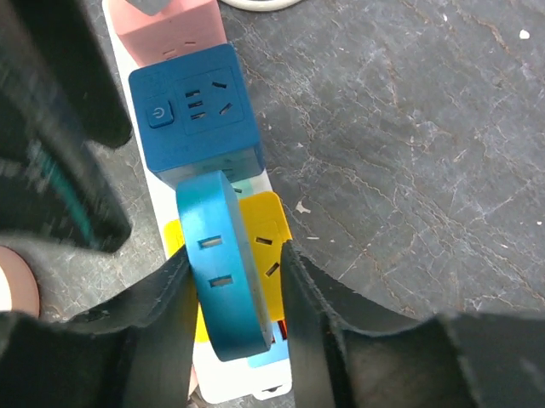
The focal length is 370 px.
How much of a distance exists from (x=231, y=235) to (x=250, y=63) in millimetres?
207

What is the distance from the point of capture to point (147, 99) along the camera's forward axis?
0.610 feet

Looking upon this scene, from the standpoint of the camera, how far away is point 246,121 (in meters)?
0.181

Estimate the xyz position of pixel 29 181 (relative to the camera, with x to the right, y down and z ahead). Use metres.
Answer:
(-0.058, -0.005, 0.083)

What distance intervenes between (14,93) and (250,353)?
0.099 metres

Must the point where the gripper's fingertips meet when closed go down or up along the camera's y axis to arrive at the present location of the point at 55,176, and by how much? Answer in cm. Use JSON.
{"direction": "up", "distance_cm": 2.4}

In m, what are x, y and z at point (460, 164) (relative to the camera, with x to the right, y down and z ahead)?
(0.129, -0.027, 0.264)

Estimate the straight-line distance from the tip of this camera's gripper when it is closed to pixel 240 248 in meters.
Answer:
0.029

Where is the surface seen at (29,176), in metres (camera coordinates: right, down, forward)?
(-0.057, -0.007, 0.082)

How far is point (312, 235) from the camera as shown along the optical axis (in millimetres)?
260

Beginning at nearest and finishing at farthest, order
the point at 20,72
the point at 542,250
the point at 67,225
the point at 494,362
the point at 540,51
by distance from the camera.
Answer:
the point at 494,362 → the point at 20,72 → the point at 67,225 → the point at 542,250 → the point at 540,51

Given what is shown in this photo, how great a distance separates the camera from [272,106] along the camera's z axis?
0.278m

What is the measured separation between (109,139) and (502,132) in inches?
10.10

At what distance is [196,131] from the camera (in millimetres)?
182

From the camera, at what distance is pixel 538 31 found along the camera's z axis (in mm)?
277

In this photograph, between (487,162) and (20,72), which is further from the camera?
(487,162)

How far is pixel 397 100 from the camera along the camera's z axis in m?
0.274

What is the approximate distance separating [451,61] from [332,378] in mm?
280

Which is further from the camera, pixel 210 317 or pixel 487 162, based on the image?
pixel 487 162

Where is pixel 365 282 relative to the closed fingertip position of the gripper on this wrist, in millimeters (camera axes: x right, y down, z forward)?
(75, 36, 104)

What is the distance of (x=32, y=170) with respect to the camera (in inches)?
3.19

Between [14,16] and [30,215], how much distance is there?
0.155 ft

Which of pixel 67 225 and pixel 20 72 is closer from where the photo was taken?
pixel 20 72

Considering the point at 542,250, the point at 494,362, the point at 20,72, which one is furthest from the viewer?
the point at 542,250

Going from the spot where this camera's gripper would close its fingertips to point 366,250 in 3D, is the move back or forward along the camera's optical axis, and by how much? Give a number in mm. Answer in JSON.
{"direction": "forward", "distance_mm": 108}

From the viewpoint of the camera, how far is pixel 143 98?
18.6 centimetres
